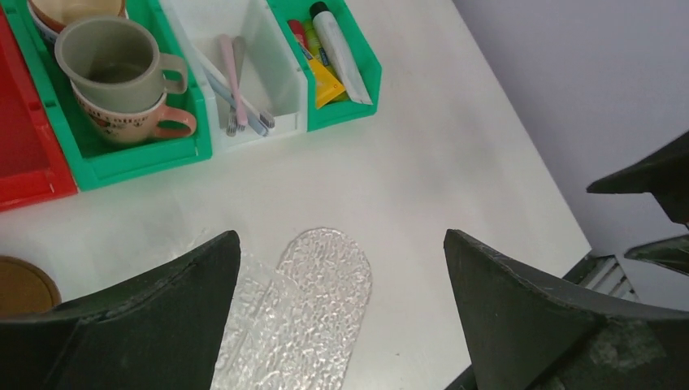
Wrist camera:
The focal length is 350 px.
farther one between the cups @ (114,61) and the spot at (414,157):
the spot at (414,157)
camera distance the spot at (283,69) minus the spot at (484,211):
-0.168 m
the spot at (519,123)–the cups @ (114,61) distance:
0.713 m
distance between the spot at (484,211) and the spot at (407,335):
0.260 m
